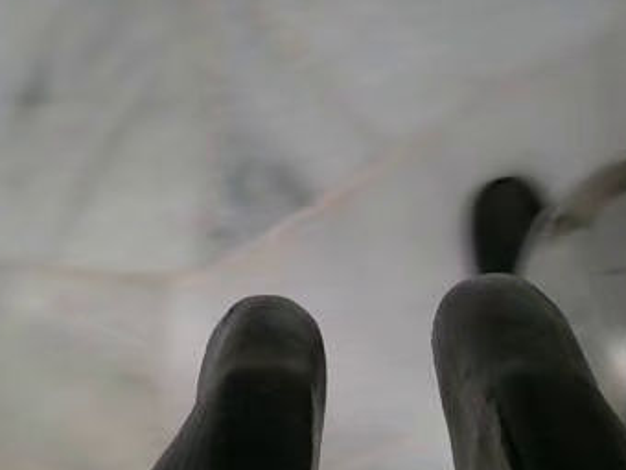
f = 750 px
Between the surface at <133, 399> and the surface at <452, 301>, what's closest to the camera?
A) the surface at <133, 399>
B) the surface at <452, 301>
B
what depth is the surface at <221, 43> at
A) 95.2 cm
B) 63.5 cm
B
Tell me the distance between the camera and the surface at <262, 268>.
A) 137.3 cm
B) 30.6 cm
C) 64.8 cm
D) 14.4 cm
C
